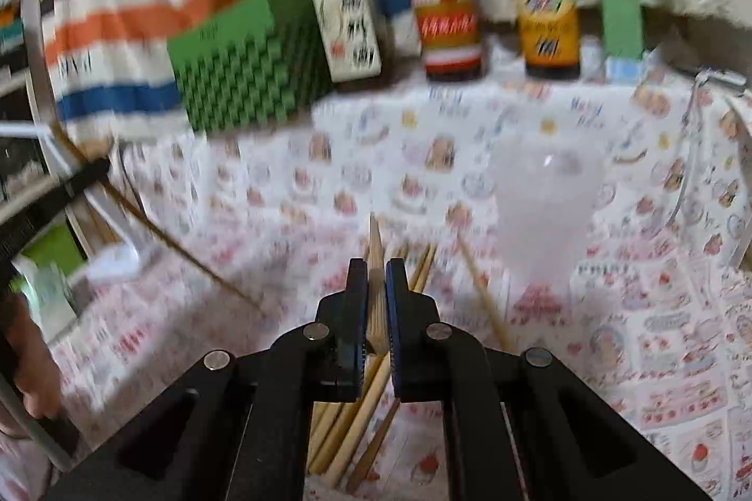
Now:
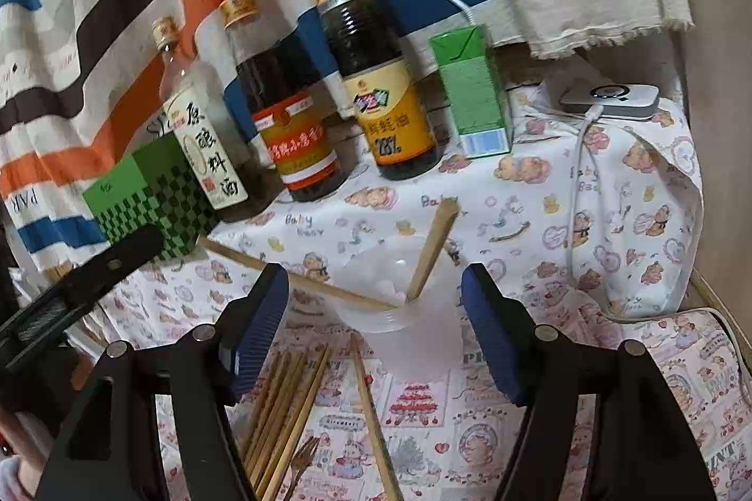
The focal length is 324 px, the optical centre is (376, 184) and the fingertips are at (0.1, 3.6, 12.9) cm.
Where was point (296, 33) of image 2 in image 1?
out of view
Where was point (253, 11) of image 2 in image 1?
out of view
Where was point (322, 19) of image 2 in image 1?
out of view
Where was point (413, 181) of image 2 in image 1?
[564, 84]
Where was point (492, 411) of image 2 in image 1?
[614, 316]
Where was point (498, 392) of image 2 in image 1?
[616, 300]
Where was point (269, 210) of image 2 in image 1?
[403, 85]
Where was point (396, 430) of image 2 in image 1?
[523, 329]
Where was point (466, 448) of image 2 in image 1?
[597, 349]
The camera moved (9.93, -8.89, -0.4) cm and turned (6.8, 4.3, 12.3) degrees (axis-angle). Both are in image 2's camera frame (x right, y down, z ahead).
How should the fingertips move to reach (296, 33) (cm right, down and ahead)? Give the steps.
In image 1: out of view, so can't triangulate
Depth by eye ≈ 28.7 cm
Right of the camera ≈ -7.8 cm
Down from the camera ≈ -14.8 cm
From the fingertips = (right, down, depth) − fingertips = (-7.8, -14.8, 28.7) − (0.1, 3.6, 12.9) = (-7.9, -18.4, 15.8) cm
Between the fingers? no
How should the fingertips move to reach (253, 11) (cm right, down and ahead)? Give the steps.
In image 1: out of view, so can't triangulate
Depth by eye ≈ 26.1 cm
Right of the camera ≈ -11.7 cm
Down from the camera ≈ -16.4 cm
From the fingertips = (right, down, depth) − fingertips = (-11.7, -16.4, 26.1) − (0.1, 3.6, 12.9) = (-11.8, -20.0, 13.2) cm
Between the fingers? no
